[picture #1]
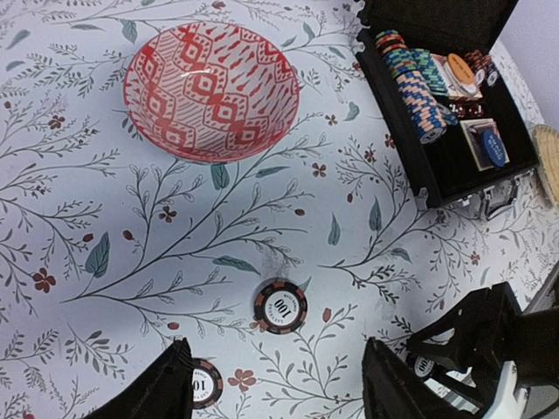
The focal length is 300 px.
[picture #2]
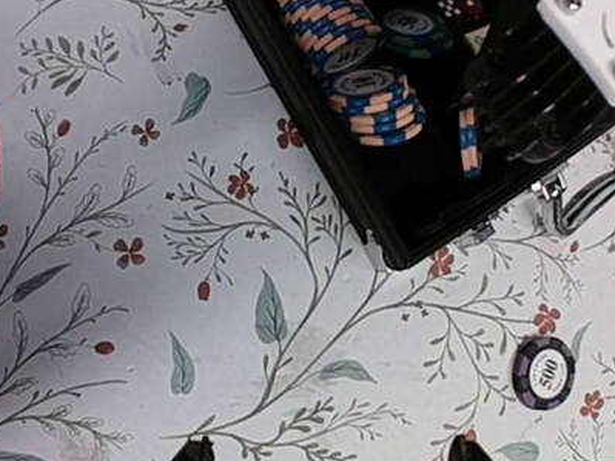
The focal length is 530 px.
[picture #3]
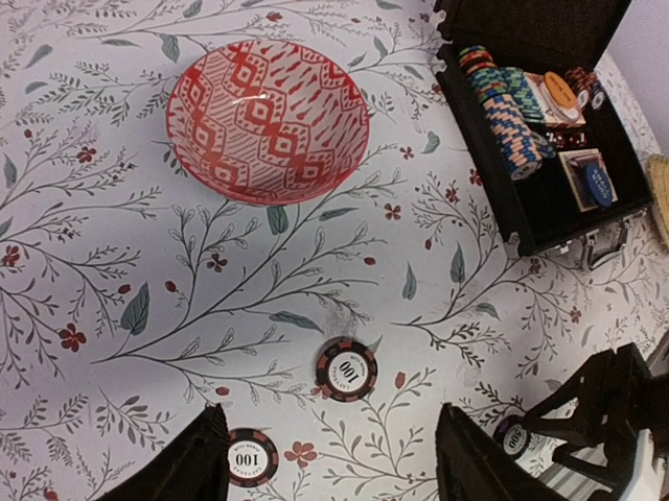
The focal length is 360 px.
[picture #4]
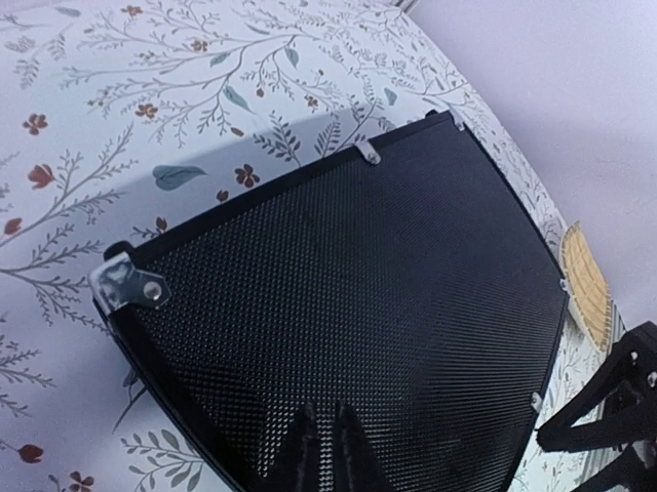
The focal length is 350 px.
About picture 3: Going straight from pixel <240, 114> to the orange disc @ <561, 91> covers 33.5 cm.
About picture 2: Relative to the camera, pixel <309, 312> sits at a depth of 23.2 cm.
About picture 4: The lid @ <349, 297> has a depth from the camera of 14.1 cm.
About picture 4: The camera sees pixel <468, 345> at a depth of 16.6 cm.
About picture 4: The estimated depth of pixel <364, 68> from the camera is 35.8 cm.
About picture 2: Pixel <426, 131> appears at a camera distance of 24.3 cm.
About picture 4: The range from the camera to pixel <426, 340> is 15.3 cm.
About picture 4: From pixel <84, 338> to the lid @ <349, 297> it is 12.4 cm.
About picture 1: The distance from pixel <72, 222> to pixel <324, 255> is 19.7 cm.
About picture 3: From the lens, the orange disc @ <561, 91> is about 31.0 cm away.
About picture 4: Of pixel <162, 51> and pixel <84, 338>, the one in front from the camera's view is pixel <84, 338>.
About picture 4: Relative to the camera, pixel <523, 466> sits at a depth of 23.5 cm.
